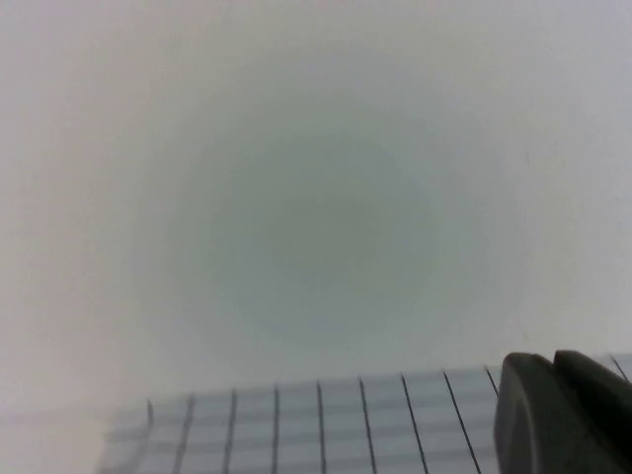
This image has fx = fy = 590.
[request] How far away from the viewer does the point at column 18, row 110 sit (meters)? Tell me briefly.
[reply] 0.533 m, roughly.
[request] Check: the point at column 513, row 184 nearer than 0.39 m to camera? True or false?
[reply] False
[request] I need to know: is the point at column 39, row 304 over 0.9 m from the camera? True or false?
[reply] False
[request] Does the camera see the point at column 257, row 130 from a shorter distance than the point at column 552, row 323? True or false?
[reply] True
